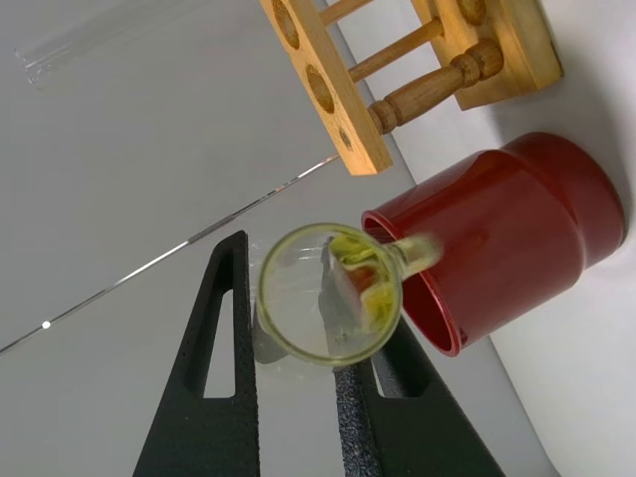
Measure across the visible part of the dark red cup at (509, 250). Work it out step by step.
Actual span ≈ 7.5 cm
Endpoints: (462, 160), (539, 305)
Span in pixels = √((539 − 462)² + (305 − 160)²) = 164 px
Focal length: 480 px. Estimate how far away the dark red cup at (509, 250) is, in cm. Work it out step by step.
Distance from the camera = focal length × actual span ÷ span in pixels = 480 × 7.5 ÷ 164 = 22.0 cm
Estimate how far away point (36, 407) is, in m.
0.439
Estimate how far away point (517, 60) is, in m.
0.199
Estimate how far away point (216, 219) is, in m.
0.417
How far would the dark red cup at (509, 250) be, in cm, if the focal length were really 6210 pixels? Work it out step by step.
Distance from the camera = focal length × actual span ÷ span in pixels = 6210 × 7.5 ÷ 164 = 284.0 cm
